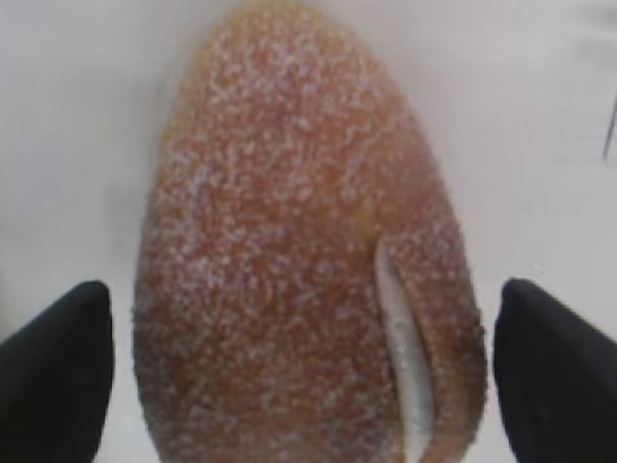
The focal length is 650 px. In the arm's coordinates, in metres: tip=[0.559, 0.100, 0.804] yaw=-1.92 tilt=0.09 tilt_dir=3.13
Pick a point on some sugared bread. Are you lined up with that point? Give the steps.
Sugared bread: pixel (293, 257)
Going straight down, the gripper lands at: (304, 328)
Offset right in the picture ≈ -0.003 m
Offset up in the picture ≈ 0.026 m
Picture right, in the arm's axes = (cos(yaw), sin(yaw)) = (cos(-1.92), sin(-1.92)) = (-0.342, -0.940)
Picture up, in the arm's axes = (-sin(yaw), cos(yaw)) = (0.940, -0.342)
Move = offset right * picture right + offset up * picture up = -0.003 * (-0.342, -0.940) + 0.026 * (0.940, -0.342) = (0.025, -0.006) m
Goal = tip + move = (0.559, 0.100) + (0.025, -0.006) = (0.584, 0.094) m
Distance to move = sqrt(0.025^2 + (-0.006)^2) = 0.026 m
Lined up (within 0.02 m)? 0.026 >= 0.02, so no
